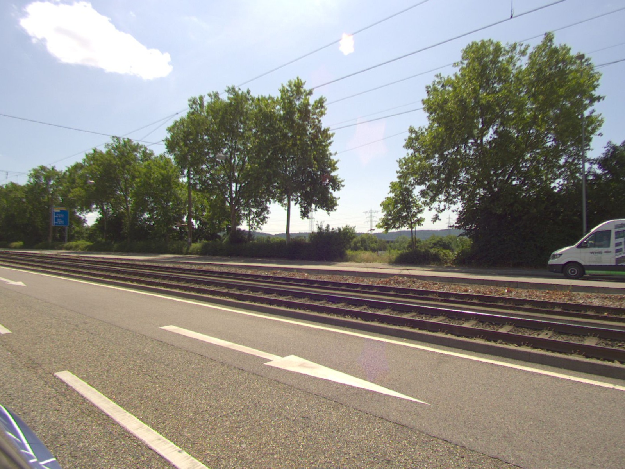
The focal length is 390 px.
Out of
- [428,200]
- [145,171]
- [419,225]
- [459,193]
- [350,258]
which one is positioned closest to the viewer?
[459,193]

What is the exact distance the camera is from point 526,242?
77.2 feet

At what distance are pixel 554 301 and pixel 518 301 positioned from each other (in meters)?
0.83

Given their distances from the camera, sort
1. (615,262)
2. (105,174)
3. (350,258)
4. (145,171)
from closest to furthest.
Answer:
(615,262), (350,258), (145,171), (105,174)

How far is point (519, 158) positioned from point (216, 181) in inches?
1098

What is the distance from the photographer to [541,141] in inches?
913

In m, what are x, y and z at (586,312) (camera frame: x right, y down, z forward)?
(5.63, 1.55, 7.82)

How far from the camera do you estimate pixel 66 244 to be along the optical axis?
73.6 metres

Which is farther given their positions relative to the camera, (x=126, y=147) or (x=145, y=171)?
(x=126, y=147)

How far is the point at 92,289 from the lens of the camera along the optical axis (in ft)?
38.8

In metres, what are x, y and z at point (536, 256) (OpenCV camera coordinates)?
(13.56, 1.26, 23.14)

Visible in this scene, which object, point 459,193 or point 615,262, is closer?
point 615,262

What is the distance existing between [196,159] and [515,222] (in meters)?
32.0

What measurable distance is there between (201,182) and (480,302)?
36579mm

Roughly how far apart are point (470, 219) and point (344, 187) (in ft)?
44.5

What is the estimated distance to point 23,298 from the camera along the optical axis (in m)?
10.2

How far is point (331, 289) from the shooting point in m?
12.5

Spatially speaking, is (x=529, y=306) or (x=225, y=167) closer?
(x=529, y=306)

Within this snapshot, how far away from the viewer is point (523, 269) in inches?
898

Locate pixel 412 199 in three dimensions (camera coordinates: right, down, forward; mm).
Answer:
(7689, -2568, 29665)

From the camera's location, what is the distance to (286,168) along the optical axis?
125 feet

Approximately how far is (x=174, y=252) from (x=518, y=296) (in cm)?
4452

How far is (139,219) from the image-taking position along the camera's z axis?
59216 millimetres
